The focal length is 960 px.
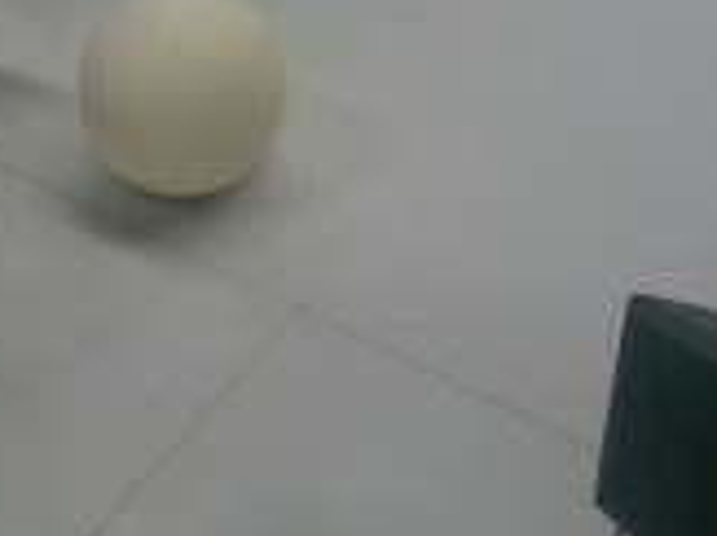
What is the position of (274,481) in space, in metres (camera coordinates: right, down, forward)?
(-0.013, 0.033, 0.149)

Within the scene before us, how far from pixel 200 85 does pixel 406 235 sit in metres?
0.050

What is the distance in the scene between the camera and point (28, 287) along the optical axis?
0.571 ft

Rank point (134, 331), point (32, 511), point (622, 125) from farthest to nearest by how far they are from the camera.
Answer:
1. point (622, 125)
2. point (134, 331)
3. point (32, 511)

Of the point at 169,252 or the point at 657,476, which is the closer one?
the point at 657,476

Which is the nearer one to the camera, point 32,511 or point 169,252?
point 32,511

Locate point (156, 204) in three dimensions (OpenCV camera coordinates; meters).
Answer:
(-0.041, -0.013, 0.192)

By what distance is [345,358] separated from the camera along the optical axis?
167 mm

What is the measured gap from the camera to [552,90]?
0.222 meters

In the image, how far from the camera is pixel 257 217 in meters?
0.190

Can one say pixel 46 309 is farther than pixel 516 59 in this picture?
No

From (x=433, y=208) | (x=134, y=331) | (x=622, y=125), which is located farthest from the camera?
(x=622, y=125)

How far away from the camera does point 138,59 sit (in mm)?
168

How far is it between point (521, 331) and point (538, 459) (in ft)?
0.086

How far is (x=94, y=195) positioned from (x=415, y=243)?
65mm

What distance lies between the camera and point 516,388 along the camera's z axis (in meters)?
0.164

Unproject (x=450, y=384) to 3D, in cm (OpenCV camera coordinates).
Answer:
(1.4, 1.9, 16.4)

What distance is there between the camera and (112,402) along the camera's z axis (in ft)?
0.515

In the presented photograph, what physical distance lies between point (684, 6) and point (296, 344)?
0.138 meters

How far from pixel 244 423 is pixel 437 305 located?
4.3 centimetres

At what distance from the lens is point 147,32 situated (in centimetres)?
16.9

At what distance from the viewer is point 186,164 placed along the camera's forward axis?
0.572ft

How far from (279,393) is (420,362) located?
2.5 cm
